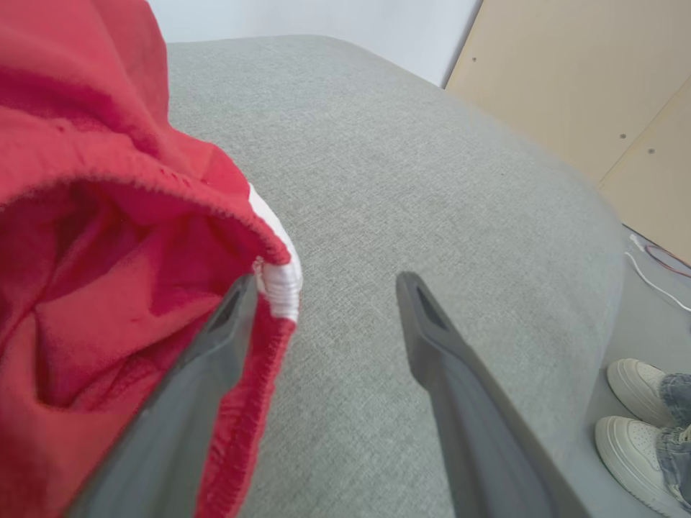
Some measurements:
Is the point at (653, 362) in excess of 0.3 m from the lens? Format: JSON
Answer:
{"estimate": true}
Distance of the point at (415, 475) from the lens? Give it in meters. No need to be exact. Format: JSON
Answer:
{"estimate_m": 0.14}
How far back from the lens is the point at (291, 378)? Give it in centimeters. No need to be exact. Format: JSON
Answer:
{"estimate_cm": 14}
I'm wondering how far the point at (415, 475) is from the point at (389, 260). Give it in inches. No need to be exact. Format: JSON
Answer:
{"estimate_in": 4}
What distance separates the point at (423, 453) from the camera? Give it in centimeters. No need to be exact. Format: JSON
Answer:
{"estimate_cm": 15}
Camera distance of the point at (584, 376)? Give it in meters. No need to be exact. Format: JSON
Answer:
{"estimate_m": 0.23}
